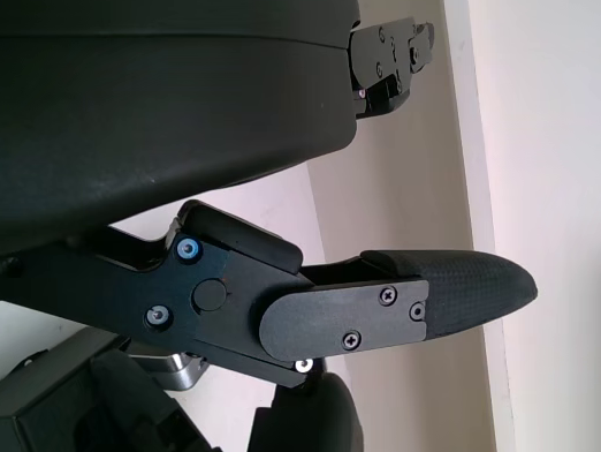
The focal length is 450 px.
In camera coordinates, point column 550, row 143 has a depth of 555 mm.
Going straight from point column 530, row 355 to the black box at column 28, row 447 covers 642 mm.
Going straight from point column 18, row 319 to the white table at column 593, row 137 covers 620 mm.
